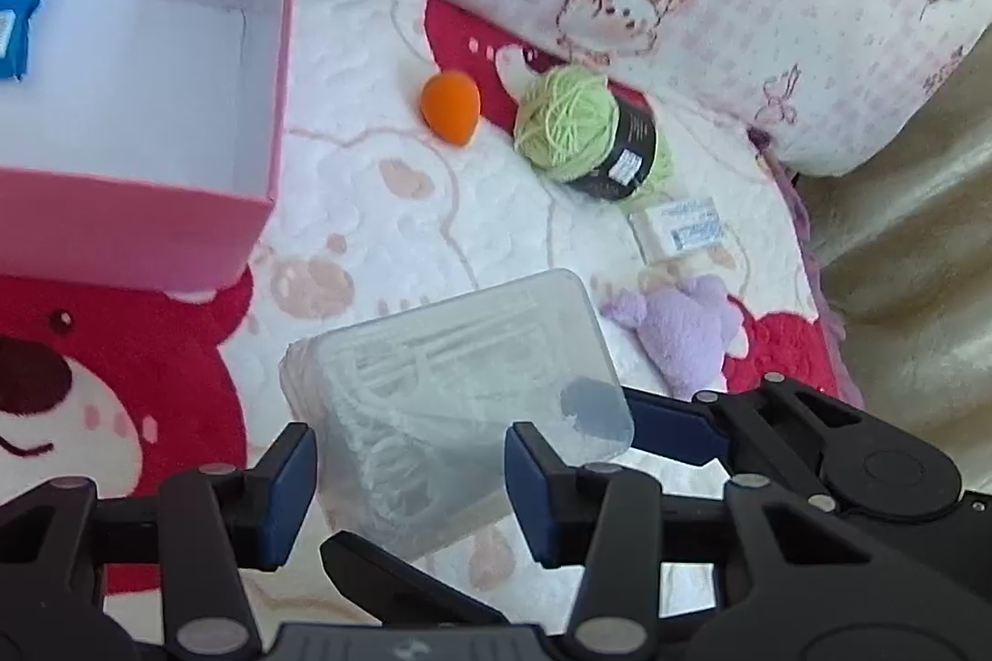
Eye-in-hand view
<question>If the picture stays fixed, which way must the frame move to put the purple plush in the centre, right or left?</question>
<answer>right</answer>
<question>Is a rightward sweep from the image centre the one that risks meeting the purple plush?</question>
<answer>yes</answer>
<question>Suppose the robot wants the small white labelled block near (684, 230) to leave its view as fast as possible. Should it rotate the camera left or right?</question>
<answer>left</answer>
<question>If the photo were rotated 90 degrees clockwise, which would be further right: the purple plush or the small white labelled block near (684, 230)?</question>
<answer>the small white labelled block</answer>
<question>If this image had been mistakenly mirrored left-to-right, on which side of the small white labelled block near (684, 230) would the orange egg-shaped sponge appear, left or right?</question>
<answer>right</answer>
